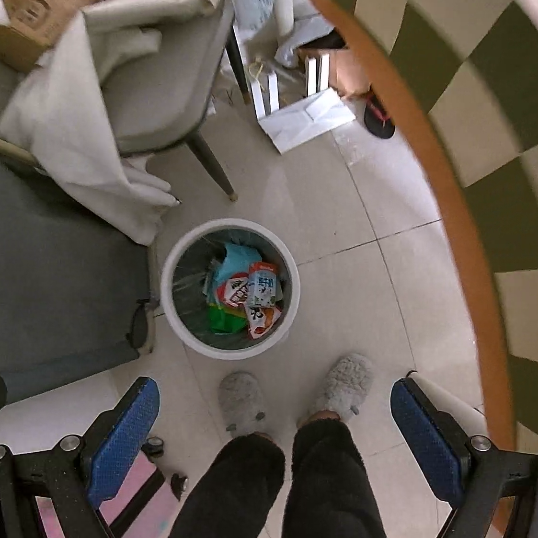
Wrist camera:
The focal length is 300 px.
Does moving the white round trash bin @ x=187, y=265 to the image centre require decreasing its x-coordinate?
No.
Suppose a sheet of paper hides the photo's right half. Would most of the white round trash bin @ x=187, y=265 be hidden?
No.
